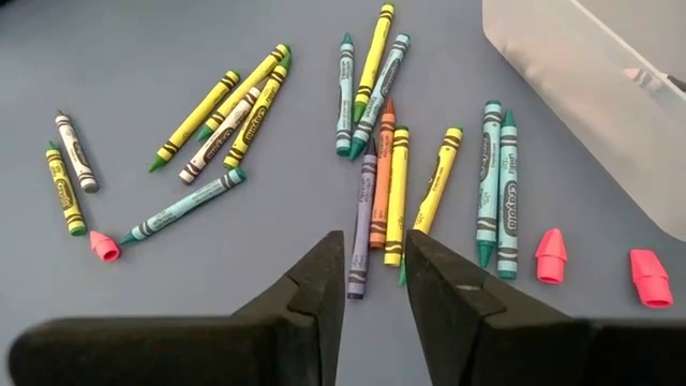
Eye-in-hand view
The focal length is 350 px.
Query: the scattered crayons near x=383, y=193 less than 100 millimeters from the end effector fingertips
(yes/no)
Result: yes
